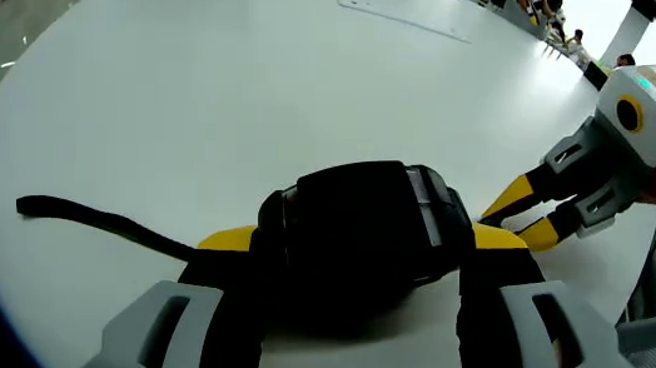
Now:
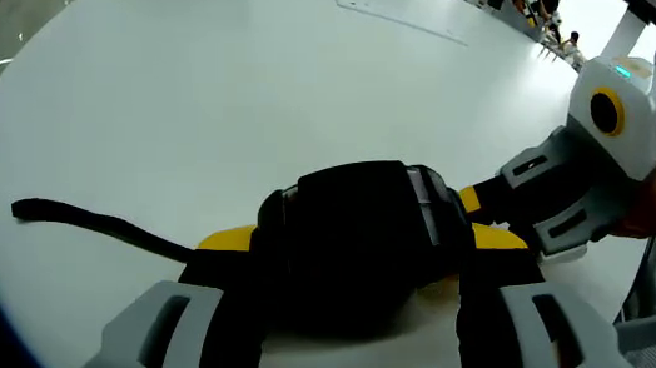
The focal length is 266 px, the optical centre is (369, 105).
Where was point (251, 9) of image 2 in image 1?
[252, 9]
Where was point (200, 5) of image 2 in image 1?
[202, 7]
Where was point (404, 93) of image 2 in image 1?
[406, 92]
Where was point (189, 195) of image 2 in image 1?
[189, 195]
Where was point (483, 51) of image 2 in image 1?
[487, 50]
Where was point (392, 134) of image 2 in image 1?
[393, 134]
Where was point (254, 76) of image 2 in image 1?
[255, 77]
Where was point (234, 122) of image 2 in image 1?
[235, 122]
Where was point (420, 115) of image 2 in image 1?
[421, 115]
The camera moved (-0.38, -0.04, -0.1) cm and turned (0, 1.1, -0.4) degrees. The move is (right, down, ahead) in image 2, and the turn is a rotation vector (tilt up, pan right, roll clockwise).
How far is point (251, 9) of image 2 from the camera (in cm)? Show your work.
In image 1: (252, 9)
Lens distortion: too large to triangulate
Depth ≈ 33.5 cm
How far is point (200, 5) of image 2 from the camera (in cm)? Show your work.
In image 1: (202, 7)
Lens distortion: too large to triangulate
Depth ≈ 30.0 cm
